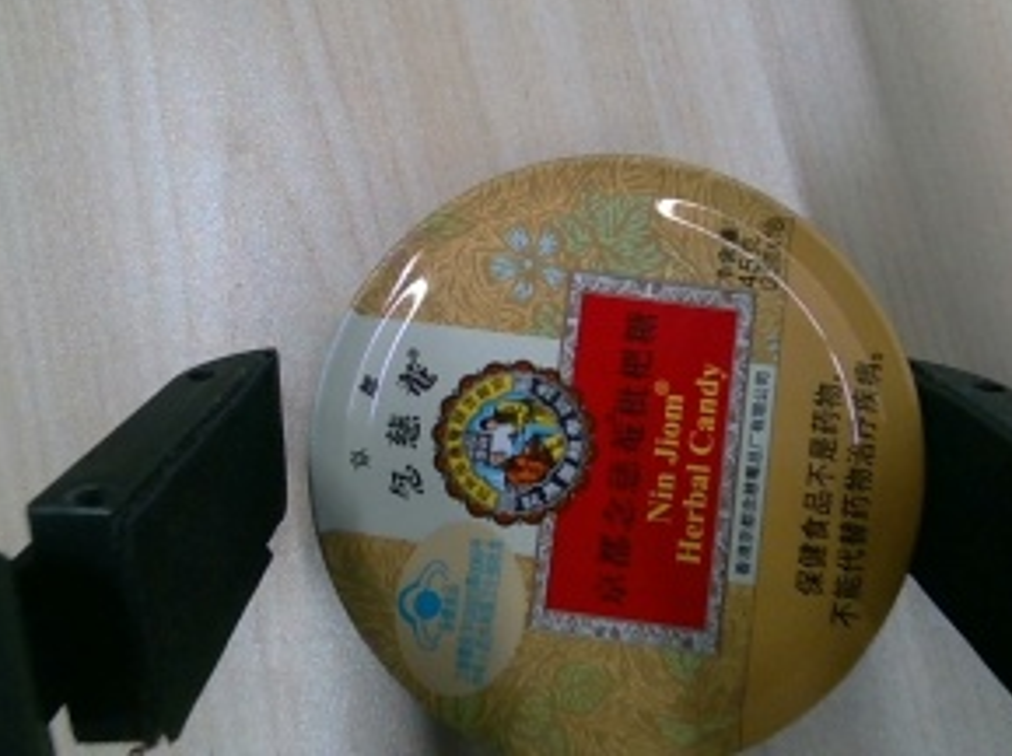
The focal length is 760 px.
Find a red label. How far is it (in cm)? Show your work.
Pixel: (635, 568)
Edge pixels: (627, 617), (667, 301)
Apparent size = √((667 - 627)² + (617 - 301)²) = 319 px
Real size ≈ 3.7 cm
Depth = focal length · real size / apparent size = 760 · 3.7 / 319 = 8.8 cm
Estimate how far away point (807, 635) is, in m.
0.086
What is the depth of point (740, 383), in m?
0.089
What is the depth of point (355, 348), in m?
0.078
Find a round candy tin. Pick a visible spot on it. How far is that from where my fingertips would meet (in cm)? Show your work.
Where the fingertips would meet: pixel (562, 394), depth ≈ 11.2 cm
Round candy tin: pixel (614, 453), depth ≈ 8.9 cm
Ahead = object depth - fingertip depth = 8.9 - 11.2 = -2.3 cm
Right of the fingertips ≈ 0.4 cm
Down from the fingertips ≈ 0.5 cm
Total distance = √(ahead² + right² + down²) = √((-2.3)² + 0.4² + 0.5²) = 2.4 cm
